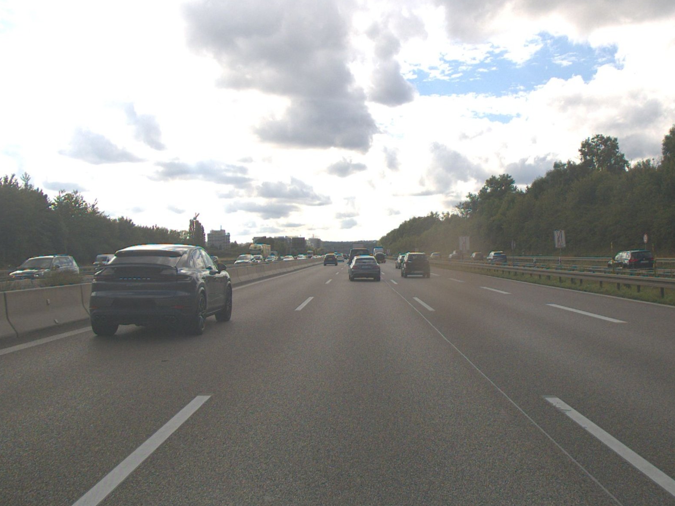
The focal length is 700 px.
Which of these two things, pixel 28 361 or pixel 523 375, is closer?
pixel 523 375

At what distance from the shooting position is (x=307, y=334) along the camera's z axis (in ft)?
42.6

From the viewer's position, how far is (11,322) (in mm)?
13046

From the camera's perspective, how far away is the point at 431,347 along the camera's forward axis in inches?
434

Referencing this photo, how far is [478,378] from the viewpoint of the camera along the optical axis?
27.5ft

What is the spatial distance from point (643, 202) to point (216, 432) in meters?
65.4

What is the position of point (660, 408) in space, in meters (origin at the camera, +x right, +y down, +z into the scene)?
(3.13, 1.44, 6.62)

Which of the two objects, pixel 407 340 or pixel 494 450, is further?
pixel 407 340

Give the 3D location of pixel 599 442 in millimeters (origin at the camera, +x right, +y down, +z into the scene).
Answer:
(2099, 1449, 5491)

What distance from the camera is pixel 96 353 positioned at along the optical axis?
11.1 m

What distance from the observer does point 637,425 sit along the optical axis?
5947mm

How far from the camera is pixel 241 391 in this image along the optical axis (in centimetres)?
777

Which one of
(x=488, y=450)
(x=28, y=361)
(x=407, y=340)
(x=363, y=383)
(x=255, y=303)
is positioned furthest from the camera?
(x=255, y=303)

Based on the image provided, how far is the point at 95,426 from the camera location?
6230 mm

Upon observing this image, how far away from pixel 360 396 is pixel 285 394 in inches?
32.5

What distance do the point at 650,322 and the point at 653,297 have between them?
8609mm

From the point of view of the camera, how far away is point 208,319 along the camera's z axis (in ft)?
46.9

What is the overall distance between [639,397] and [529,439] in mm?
2183

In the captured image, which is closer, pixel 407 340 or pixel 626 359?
pixel 626 359

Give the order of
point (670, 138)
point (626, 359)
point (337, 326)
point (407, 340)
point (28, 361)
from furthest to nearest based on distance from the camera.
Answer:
1. point (670, 138)
2. point (337, 326)
3. point (407, 340)
4. point (28, 361)
5. point (626, 359)

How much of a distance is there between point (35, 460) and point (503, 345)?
7738mm

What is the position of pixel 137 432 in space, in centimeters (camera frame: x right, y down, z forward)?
(-168, 144, 596)

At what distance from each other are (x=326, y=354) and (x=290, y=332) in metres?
3.09
